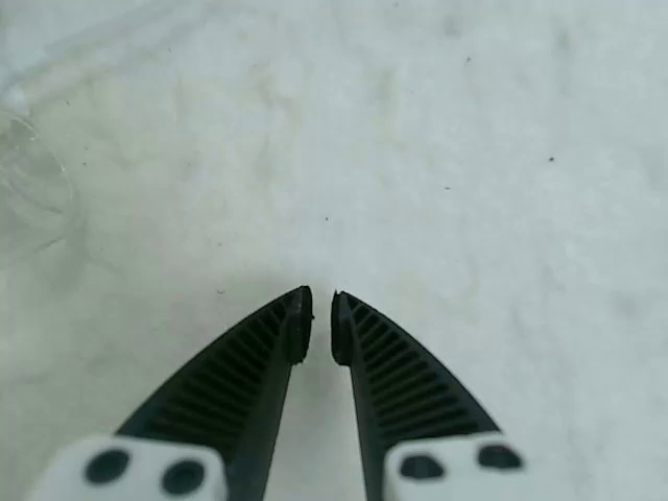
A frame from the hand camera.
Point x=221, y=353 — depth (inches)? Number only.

4.2

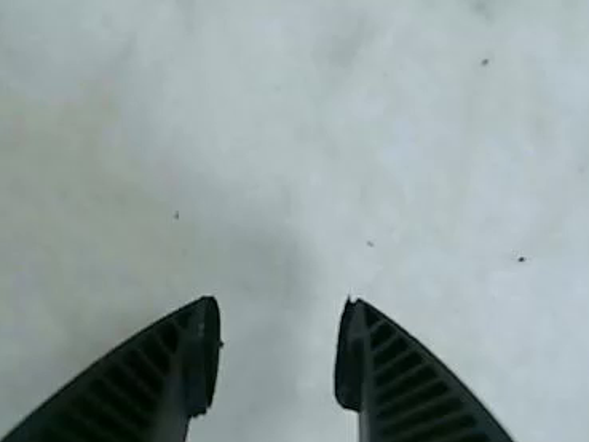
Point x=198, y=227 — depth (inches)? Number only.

6.8

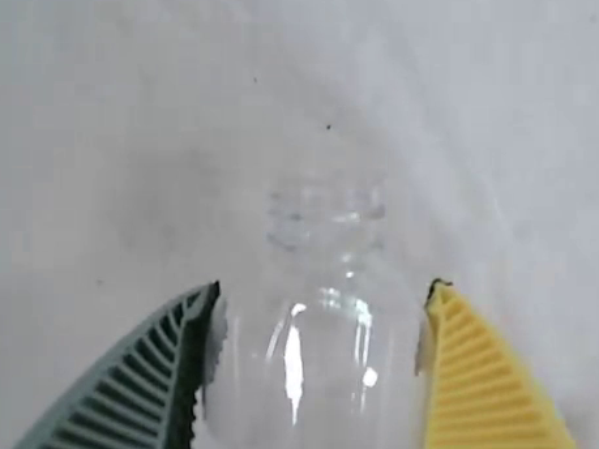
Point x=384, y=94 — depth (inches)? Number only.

5.3

